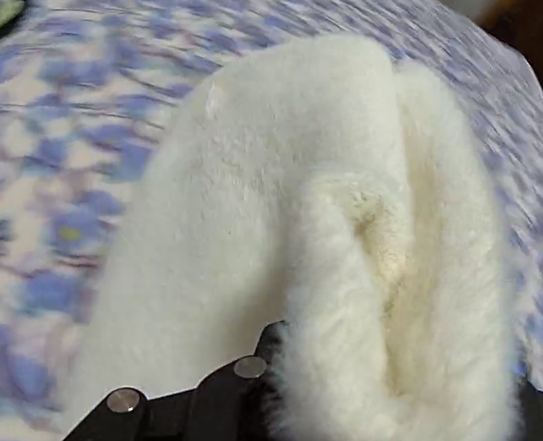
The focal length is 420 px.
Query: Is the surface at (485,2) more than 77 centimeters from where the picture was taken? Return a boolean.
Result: true
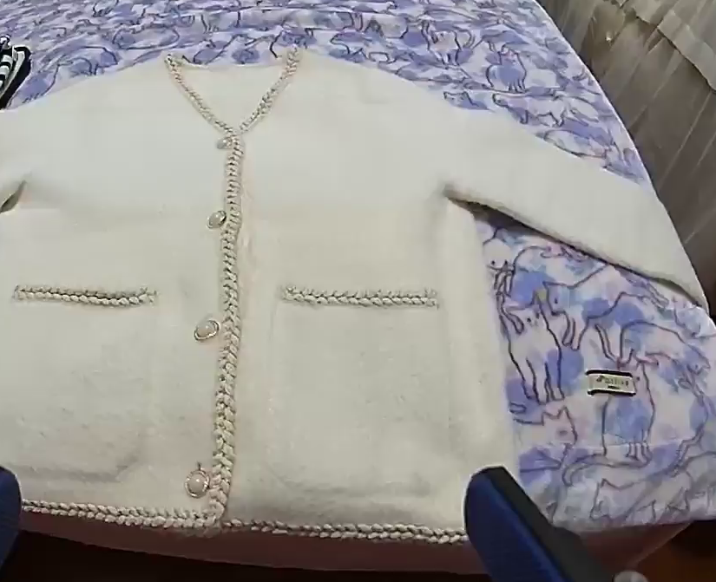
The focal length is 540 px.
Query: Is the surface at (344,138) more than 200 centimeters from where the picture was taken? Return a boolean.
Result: false
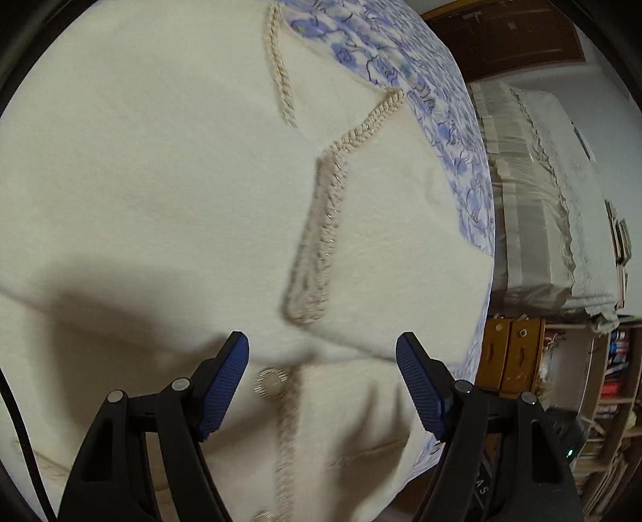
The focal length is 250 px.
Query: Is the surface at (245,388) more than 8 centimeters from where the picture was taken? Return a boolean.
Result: true
